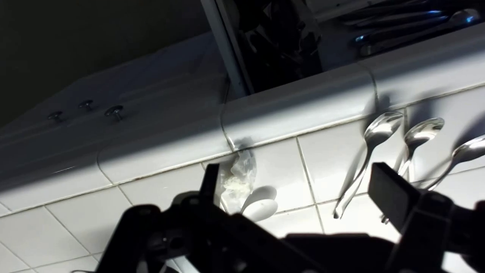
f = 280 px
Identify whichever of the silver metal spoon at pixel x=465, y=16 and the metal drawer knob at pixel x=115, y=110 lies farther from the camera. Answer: metal drawer knob
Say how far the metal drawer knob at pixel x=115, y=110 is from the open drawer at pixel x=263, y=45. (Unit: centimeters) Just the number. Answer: 25.4
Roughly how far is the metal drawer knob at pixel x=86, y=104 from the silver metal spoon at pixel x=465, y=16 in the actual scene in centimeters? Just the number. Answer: 65.8
